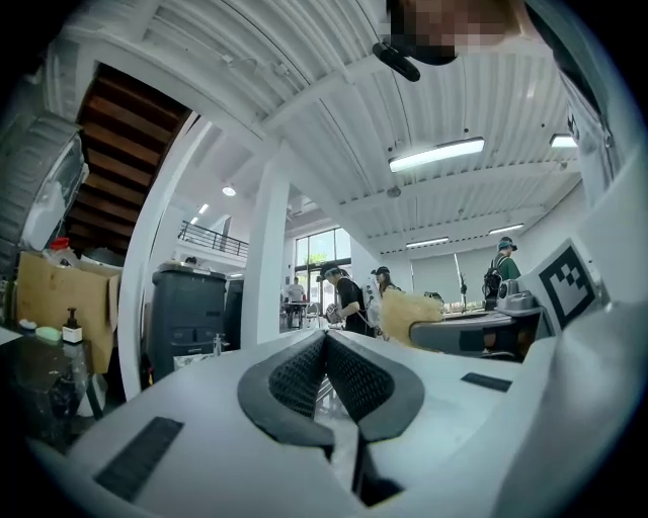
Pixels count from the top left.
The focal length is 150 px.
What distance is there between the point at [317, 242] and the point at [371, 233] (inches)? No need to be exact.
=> Approximately 70 inches.
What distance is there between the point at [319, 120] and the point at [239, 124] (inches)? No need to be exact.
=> Approximately 35 inches.
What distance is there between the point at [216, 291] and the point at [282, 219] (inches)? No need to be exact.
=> Approximately 37 inches.
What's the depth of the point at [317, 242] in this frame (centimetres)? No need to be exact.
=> Approximately 505 centimetres.
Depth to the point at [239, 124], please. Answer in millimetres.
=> Approximately 1157 millimetres.
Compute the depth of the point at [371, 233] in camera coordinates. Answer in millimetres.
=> Approximately 4241 millimetres.
